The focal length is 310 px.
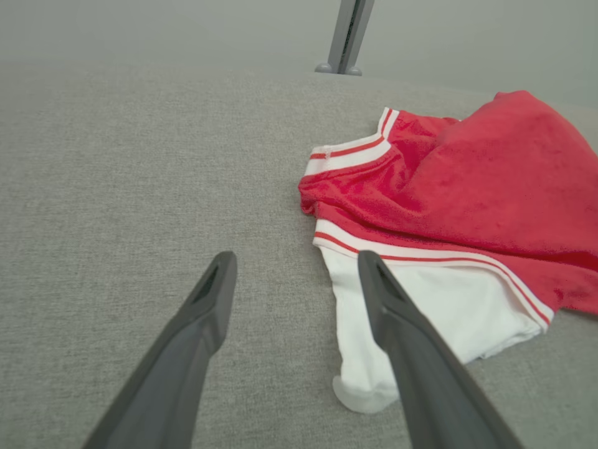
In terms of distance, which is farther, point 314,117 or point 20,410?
point 314,117

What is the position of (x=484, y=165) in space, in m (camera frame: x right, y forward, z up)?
(0.133, 0.218, 0.042)

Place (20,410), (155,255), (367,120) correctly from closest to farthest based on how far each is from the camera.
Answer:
(20,410) → (155,255) → (367,120)

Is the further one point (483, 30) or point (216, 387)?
point (483, 30)

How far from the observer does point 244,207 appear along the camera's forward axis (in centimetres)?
20.8

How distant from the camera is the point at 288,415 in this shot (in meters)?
0.143

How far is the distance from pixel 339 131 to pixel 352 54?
1.646ft

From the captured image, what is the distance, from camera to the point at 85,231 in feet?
0.598

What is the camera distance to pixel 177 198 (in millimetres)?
206

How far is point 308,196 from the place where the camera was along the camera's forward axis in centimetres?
20.0

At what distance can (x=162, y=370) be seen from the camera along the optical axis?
0.064m

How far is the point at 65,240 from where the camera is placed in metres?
0.177

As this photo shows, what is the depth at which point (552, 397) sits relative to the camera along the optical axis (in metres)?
0.166

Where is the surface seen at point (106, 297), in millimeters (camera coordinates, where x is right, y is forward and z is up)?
(-102, 160, -38)

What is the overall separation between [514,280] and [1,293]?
288 mm

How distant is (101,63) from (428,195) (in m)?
0.351

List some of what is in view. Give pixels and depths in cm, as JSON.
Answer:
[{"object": "white sleeve", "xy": [441, 312], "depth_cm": 16.8}]

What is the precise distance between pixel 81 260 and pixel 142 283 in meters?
0.039
